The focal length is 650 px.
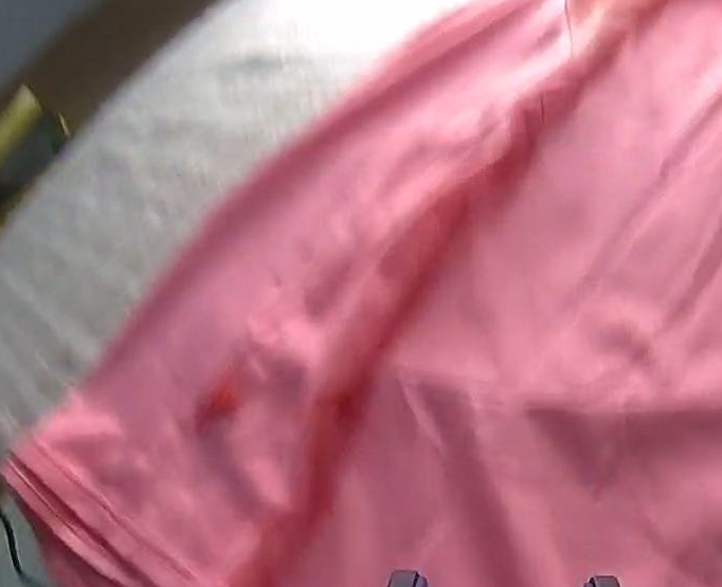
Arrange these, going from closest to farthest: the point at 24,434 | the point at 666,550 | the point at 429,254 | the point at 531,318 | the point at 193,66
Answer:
the point at 666,550
the point at 531,318
the point at 429,254
the point at 24,434
the point at 193,66

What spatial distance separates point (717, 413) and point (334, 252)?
155 millimetres

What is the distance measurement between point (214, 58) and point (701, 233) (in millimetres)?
382

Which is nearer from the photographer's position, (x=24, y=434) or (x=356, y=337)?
(x=356, y=337)

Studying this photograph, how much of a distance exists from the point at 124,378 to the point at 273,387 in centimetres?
8.8

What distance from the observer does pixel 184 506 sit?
22.4 cm

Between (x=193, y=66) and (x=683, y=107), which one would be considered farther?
(x=193, y=66)

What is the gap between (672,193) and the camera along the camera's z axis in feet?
0.686

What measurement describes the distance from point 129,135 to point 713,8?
0.372m

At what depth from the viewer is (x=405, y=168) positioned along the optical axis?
26.5 cm

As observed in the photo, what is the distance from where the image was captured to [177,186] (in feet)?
1.156

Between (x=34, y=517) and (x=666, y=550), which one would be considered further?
(x=34, y=517)

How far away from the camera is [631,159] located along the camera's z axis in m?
0.227

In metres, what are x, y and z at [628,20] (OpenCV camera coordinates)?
(0.117, -0.135, 0.272)

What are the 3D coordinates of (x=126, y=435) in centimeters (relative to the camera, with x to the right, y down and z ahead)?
(-10.1, 5.5, 25.9)

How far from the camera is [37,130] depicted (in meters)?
0.712

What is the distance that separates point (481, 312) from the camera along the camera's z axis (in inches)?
8.50

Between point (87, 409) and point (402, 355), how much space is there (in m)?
0.152

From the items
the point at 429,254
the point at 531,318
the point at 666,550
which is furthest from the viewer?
the point at 429,254

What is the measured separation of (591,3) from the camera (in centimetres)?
28.1

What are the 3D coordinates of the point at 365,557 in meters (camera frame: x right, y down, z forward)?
(0.000, 0.077, 0.181)

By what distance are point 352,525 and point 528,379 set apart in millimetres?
71

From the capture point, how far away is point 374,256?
24.1 cm
